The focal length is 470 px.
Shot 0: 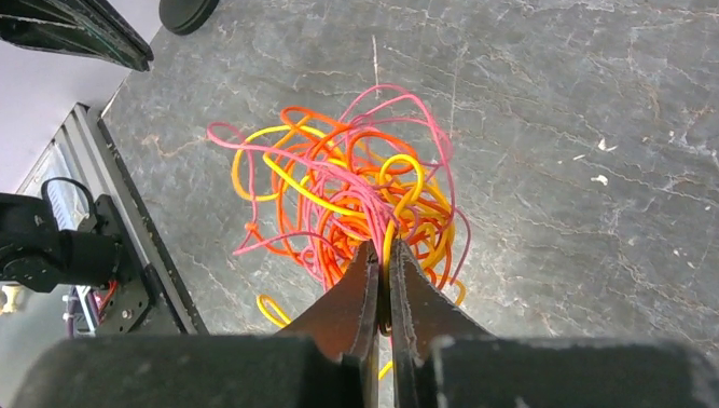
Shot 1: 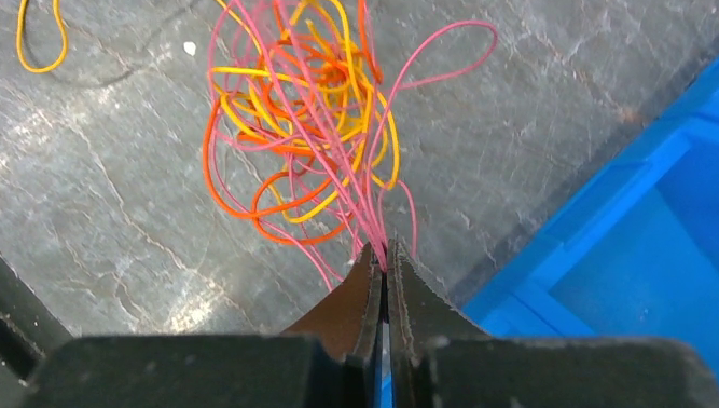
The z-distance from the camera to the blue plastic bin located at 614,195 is two hundred sixty millimetres.
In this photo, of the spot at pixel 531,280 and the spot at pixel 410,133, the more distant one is the spot at pixel 410,133.
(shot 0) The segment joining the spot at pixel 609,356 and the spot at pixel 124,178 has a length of seven hundred thirteen millimetres.
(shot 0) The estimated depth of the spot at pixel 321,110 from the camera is four hundred sixty-eight millimetres.
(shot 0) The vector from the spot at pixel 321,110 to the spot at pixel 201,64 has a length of two hundred twenty-seven millimetres.
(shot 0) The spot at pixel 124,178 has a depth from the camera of six hundred fifty-eight millimetres.
